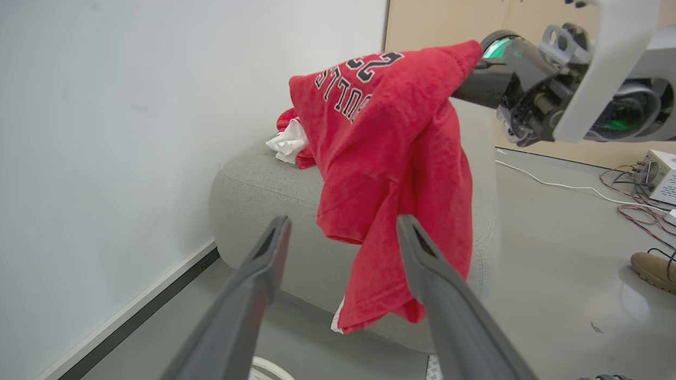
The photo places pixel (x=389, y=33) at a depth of 154.6 cm.
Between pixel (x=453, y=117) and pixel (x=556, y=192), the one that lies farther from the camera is pixel (x=556, y=192).
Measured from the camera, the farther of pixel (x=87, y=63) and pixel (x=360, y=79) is pixel (x=87, y=63).
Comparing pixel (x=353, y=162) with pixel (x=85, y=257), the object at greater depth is pixel (x=85, y=257).
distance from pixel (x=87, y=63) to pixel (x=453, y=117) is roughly 53.3 cm
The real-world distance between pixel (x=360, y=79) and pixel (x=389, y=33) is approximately 161.7 cm.
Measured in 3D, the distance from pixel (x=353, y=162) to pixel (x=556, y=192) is 131.8 cm.
